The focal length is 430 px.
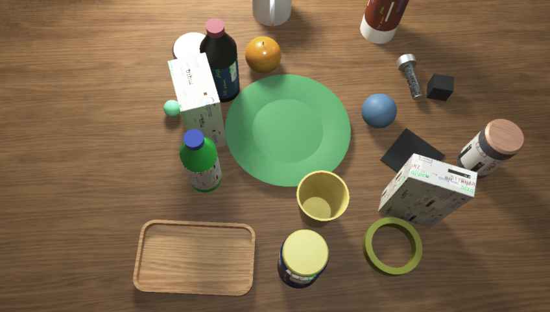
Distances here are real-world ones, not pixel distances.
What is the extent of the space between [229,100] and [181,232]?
276 millimetres

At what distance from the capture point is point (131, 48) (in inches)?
35.71

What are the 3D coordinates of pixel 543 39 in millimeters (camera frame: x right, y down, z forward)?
(595, -258, 954)

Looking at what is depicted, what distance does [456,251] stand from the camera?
0.76 m

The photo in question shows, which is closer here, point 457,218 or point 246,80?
point 457,218

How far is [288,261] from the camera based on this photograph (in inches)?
24.05

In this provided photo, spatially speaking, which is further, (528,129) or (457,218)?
(528,129)

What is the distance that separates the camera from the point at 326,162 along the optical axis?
803 millimetres

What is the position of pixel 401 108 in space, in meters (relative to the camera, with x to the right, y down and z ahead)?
(0.257, -0.096, 0.870)

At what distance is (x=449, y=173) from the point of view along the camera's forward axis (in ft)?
2.05

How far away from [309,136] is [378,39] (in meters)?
0.28

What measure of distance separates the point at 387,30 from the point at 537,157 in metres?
0.39

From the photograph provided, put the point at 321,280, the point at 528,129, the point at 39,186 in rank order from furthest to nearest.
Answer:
the point at 528,129 → the point at 39,186 → the point at 321,280

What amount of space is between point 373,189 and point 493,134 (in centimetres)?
22.1

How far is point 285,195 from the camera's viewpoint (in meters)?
0.79

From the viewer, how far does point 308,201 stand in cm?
78.0

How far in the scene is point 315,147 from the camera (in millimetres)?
824

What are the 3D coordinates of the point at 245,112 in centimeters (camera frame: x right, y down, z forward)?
(-5.8, -8.4, 84.2)

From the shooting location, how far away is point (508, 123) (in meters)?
0.72

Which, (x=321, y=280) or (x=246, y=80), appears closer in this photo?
(x=321, y=280)

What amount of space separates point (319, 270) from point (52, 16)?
0.79 meters

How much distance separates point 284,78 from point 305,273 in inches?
16.54

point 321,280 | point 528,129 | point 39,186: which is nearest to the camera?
point 321,280
